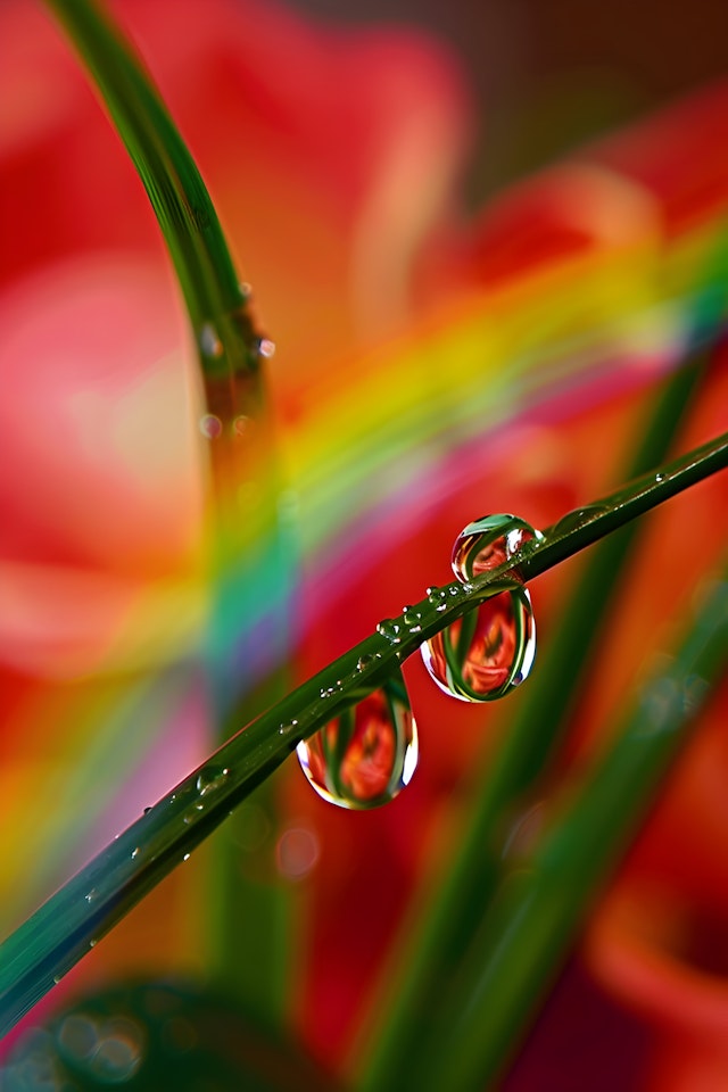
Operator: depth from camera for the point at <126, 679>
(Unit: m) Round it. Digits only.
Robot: 0.11
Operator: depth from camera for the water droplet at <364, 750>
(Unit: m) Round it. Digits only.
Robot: 0.05
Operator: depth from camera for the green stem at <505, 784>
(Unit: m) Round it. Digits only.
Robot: 0.08
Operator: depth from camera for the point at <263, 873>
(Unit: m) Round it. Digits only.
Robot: 0.08
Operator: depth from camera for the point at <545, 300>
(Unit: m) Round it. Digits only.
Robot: 0.11
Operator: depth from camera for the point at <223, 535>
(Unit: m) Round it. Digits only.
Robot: 0.07
